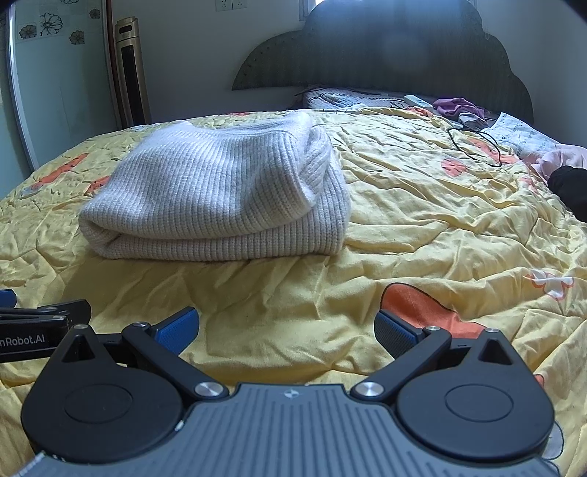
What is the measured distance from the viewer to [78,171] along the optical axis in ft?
1.465

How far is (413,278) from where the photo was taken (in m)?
0.183

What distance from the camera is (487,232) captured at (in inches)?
9.30

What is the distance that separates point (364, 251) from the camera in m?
0.224

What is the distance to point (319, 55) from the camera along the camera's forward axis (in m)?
1.196

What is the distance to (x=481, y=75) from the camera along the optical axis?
3.818 ft

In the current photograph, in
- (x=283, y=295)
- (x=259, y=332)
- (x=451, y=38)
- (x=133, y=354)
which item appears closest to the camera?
(x=133, y=354)

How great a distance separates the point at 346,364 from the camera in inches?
5.68

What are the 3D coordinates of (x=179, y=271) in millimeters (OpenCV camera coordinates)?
(-90, 21, 212)

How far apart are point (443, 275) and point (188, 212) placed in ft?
0.671

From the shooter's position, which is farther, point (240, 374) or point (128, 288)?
point (128, 288)

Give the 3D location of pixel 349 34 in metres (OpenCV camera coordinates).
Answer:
(0.323, -1.123, 1.112)

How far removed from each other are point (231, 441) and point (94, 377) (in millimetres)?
40

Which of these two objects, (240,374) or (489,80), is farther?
(489,80)

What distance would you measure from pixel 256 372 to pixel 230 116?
0.688 meters

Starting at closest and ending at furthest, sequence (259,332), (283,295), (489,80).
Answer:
1. (259,332)
2. (283,295)
3. (489,80)

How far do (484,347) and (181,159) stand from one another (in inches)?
9.96

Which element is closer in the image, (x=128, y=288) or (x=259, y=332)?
(x=259, y=332)

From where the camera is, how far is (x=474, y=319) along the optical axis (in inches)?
6.06

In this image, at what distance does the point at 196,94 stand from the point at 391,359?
1.578 m

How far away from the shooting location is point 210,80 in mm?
1260

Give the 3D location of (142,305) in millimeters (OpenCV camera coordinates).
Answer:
(-112, 46, 184)

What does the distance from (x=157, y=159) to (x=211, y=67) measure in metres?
1.358
